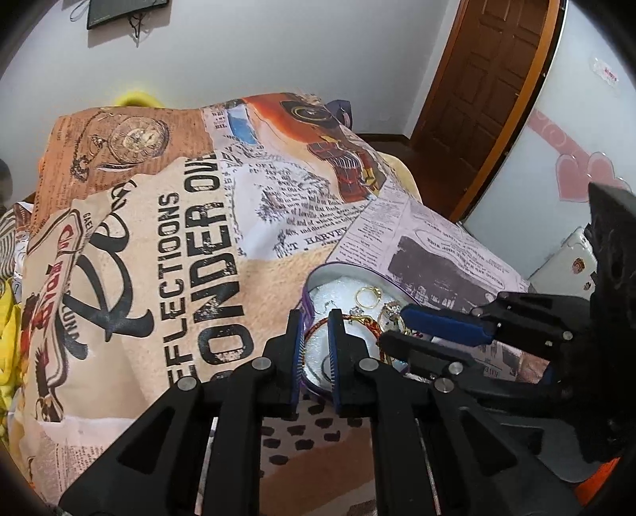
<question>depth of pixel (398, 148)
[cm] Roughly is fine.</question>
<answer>191 centimeters</answer>
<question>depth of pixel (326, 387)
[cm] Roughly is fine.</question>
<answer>13 centimeters</answer>
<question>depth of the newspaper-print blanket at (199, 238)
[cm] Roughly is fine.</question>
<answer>20 centimeters</answer>
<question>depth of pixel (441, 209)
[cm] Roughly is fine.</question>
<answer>145 centimeters</answer>
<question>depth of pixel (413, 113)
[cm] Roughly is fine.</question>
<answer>176 centimeters</answer>
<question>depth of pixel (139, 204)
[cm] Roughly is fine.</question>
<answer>20 centimeters</answer>
